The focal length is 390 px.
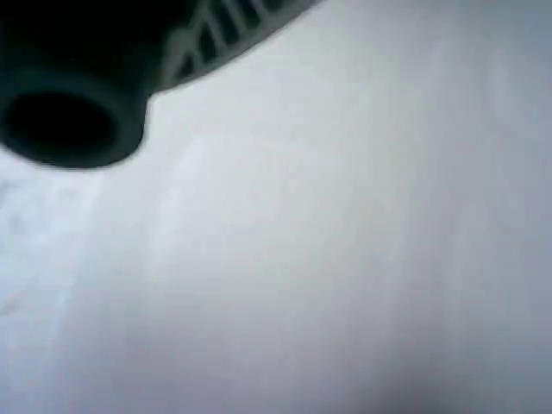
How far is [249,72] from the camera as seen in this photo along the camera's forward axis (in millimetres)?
190

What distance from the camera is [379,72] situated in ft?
0.63

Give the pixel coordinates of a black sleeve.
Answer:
[70, 120]
